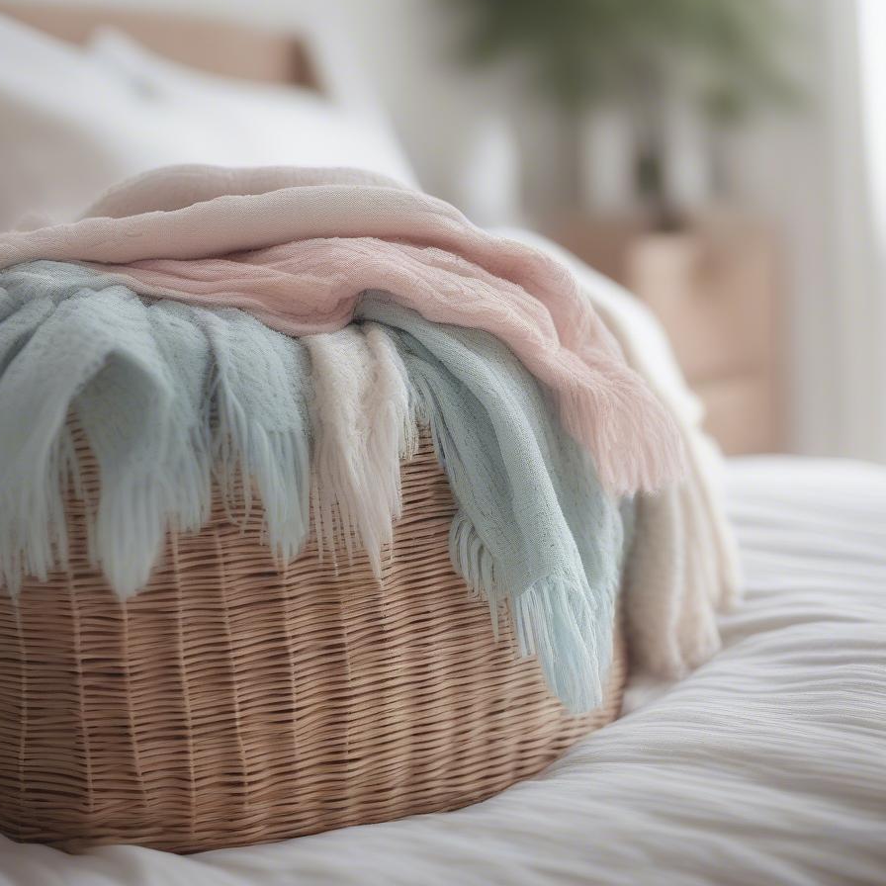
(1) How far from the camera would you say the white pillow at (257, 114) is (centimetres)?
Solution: 233 centimetres
